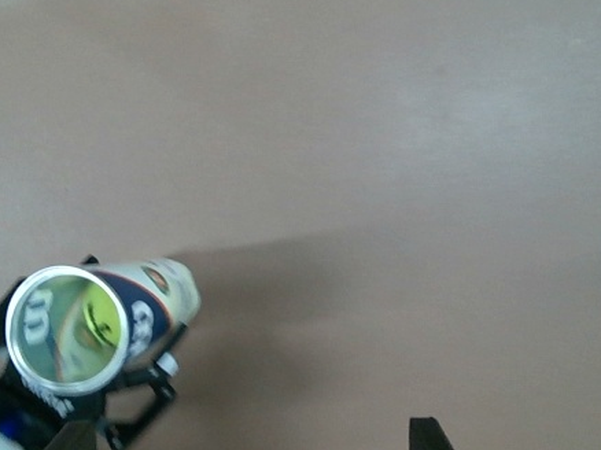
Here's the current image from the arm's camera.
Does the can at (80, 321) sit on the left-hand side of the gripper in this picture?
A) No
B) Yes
B) Yes
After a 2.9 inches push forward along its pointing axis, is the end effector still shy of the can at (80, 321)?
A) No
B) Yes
B) Yes
